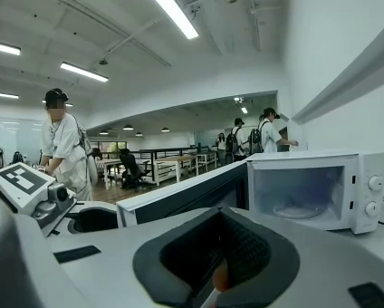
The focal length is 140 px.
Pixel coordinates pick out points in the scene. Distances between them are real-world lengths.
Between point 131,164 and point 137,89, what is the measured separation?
233.6cm

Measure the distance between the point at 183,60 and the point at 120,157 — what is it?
286.9 cm

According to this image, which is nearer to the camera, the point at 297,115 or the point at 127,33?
the point at 297,115

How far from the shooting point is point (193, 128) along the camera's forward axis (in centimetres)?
476.7

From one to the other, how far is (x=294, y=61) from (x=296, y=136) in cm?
137.5

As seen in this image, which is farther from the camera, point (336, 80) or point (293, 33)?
point (293, 33)

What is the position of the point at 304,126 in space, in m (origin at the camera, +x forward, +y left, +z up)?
(1.770, -1.843, 0.435)

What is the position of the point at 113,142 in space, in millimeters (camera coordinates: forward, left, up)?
(5711, 3367, 424)

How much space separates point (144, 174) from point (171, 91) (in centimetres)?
220.0

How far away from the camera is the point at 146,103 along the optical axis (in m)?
3.824

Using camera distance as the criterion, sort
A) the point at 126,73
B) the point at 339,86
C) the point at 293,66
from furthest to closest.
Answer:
the point at 126,73 > the point at 293,66 > the point at 339,86

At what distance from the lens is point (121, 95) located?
4.372 m

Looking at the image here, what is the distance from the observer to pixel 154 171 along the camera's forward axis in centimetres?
387.5

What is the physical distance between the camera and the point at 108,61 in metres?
3.156

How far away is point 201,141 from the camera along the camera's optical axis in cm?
497.3

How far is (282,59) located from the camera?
191.0cm

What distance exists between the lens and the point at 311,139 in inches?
58.30

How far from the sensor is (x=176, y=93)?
3319mm

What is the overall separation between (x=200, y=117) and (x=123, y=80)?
303.2cm

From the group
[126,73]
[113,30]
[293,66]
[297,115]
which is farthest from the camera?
[126,73]

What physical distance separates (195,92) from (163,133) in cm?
265.1

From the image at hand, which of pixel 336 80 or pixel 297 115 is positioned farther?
pixel 297 115

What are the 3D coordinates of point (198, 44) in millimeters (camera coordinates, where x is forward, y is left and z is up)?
(2496, -27, 2380)
